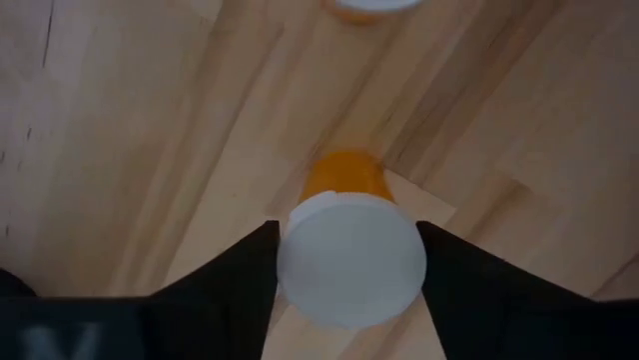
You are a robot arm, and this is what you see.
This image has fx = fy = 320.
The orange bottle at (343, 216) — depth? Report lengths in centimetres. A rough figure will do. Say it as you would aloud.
Nine centimetres.
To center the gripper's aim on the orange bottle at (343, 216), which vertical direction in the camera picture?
Up.
